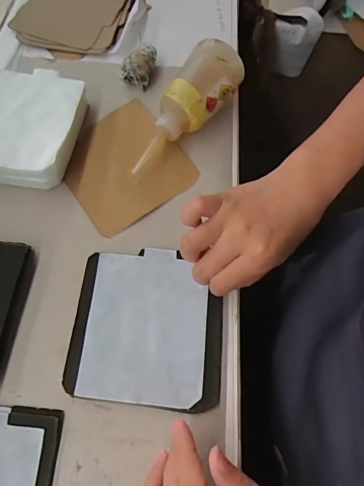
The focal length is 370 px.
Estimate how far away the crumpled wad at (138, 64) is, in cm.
45.5
